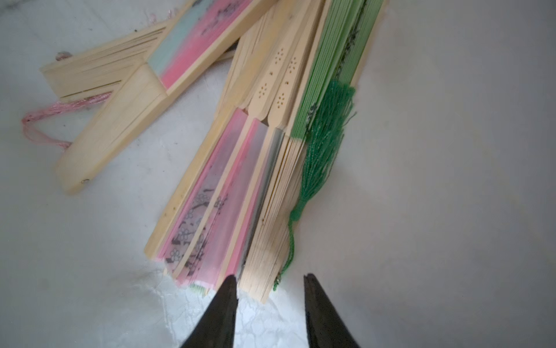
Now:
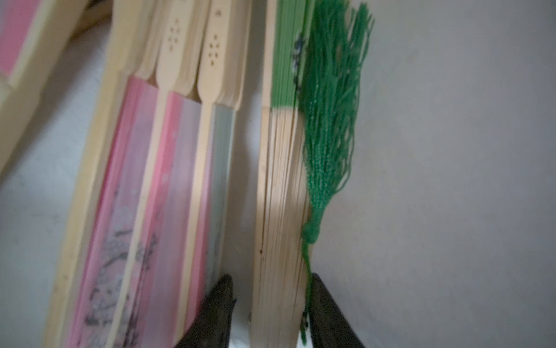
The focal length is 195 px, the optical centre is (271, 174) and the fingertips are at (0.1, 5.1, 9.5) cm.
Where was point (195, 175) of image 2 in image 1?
[257, 164]
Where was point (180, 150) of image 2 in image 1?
[251, 150]
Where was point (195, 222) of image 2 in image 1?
[251, 191]
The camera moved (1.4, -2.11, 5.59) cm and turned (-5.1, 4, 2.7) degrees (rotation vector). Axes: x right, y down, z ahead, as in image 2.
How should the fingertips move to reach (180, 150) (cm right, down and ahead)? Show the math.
Match in image 1: (251, 150)
Lens distortion: small
With the camera's turn undone = (251, 150) rotated by (5.1, -4, -2.7) degrees = (235, 133)
Shift in x = 235 − 180 = 55 px
Pixels from centre = 235 − 271 = -36 px
Depth = (focal length × move right − pixels from centre × move ahead) ÷ shift = (195 × 1.4 − (-36) × 5.59) ÷ 55 = (273 − (-201.24)) ÷ 55 = 474.24 ÷ 55 = 8.6 cm
Right of the camera = (x − centre x) × depth ÷ focal length = (180 − 271) × 8.6 ÷ 195 = -4.0 cm
Down from the camera = (y − centre y) × depth ÷ focal length = (150 − 174) × 8.6 ÷ 195 = -1.1 cm
From the fingertips = (right, down, depth) − fingertips = (-4.0, -1.1, 8.6) − (0.1, 5.1, 9.5) = (-4.1, -6.2, -0.9) cm
If I closed now, would that point be between the fingertips? no
